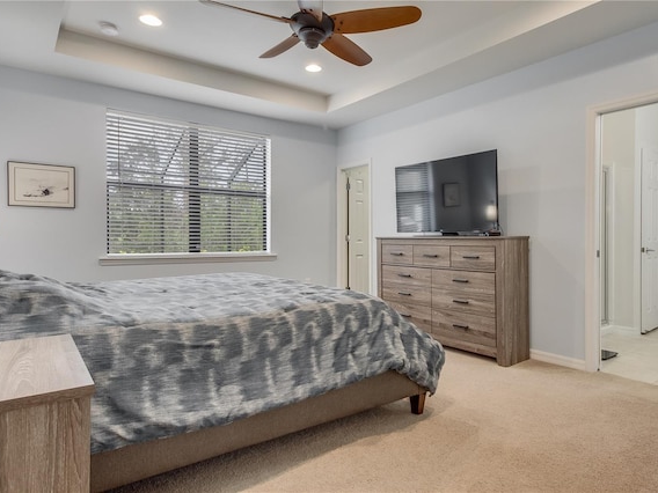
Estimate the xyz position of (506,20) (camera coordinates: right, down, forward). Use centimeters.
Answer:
(138, -175, 315)

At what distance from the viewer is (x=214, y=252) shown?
4944 mm

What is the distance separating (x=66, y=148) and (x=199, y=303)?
9.68 ft

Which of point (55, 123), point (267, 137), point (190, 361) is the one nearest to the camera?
point (190, 361)

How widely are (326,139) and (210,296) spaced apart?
3.97 meters

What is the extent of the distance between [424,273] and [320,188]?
2.35m

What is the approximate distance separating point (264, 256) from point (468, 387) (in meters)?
3.11

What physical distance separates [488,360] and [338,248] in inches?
112

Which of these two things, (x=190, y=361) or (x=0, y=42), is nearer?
(x=190, y=361)

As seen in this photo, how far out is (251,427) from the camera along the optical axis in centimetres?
183

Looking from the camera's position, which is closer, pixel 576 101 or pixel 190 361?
pixel 190 361

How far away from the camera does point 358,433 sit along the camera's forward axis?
86.8 inches

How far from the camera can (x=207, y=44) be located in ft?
12.2

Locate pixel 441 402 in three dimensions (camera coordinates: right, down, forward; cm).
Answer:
(72, 99, 261)

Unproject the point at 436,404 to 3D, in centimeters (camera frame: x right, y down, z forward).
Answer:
(68, 99, 258)

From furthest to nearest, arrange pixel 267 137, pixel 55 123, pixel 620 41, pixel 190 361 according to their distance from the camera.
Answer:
pixel 267 137, pixel 55 123, pixel 620 41, pixel 190 361

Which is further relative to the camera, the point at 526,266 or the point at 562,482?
the point at 526,266

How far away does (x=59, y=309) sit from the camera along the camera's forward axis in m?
1.61

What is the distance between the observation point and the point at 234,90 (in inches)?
173

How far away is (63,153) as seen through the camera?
406cm

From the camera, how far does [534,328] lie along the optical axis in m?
3.59

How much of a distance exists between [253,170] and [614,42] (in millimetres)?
3894

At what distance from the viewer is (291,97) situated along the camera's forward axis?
4.82 m
